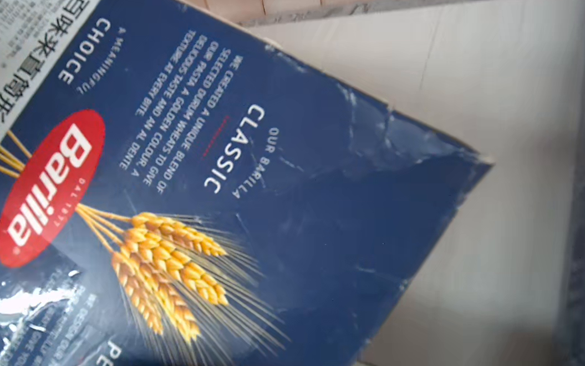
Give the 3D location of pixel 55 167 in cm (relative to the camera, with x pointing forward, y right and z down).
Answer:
(9.6, -6.9, -0.5)

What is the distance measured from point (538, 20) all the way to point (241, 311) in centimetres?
21.7

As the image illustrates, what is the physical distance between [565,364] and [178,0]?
15.5 cm

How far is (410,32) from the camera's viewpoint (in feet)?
0.828

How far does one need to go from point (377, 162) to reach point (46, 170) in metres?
0.092

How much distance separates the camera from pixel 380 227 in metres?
0.101

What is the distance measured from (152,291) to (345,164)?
0.190 ft

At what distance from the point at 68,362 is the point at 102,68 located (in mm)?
81

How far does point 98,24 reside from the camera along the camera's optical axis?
111mm

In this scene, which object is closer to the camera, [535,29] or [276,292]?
[276,292]

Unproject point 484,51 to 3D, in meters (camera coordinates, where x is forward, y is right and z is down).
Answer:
(0.231, 0.090, -0.060)

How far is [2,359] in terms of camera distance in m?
0.079

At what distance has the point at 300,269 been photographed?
9.5 centimetres

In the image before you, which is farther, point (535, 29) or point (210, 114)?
point (535, 29)

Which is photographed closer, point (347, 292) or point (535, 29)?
point (347, 292)

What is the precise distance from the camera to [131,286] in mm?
89

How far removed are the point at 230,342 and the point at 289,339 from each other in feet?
0.045

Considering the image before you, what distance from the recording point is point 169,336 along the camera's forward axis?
8.6 cm

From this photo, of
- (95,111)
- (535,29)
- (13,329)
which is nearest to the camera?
(13,329)

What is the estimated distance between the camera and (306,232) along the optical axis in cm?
9.7

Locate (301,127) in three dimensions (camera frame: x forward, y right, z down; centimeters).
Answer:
(10.6, 0.1, -1.4)

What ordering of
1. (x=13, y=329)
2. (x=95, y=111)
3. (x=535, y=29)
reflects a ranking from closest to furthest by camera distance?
(x=13, y=329)
(x=95, y=111)
(x=535, y=29)

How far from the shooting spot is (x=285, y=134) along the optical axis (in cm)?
10.5
